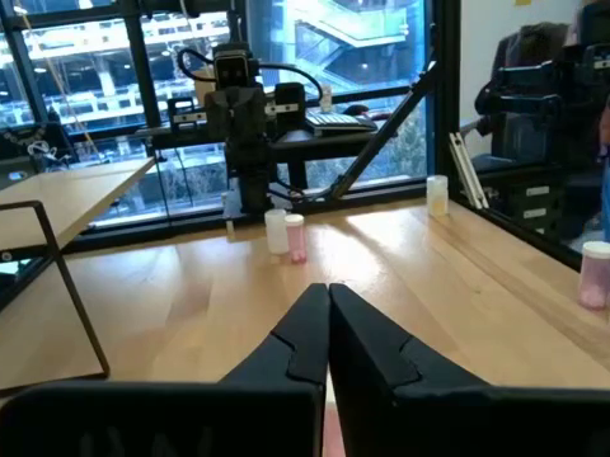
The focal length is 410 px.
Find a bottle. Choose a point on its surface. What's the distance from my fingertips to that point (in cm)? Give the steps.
Where the fingertips would meet: at (328, 304), depth ≈ 11.0 cm
Bottle: at (599, 251), depth ≈ 37.5 cm
Ahead = object depth − fingertip depth = 37.5 − 11.0 = 26.5 cm
Right of the fingertips ≈ 27.5 cm
Down from the fingertips ≈ -0.1 cm
Straight-line distance = √(ahead² + right² + down²) = √(26.5² + 27.5² + (-0.1)²) = 38.2 cm
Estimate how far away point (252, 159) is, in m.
0.702
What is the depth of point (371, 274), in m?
0.513
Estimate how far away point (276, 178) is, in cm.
77.6
